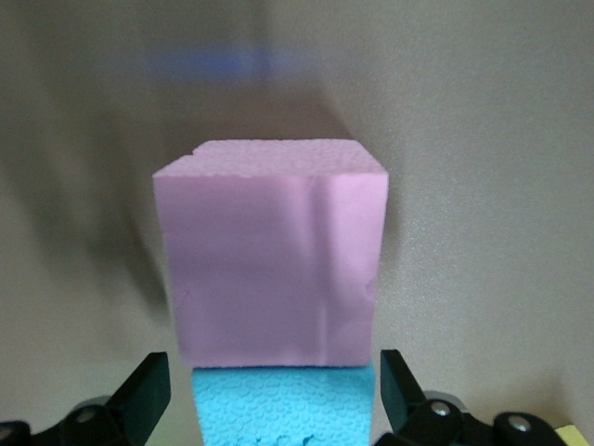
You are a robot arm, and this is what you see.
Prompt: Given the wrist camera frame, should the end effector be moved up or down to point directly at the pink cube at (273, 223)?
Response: up

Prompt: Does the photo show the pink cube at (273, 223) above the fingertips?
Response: yes

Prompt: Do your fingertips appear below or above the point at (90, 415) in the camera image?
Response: above

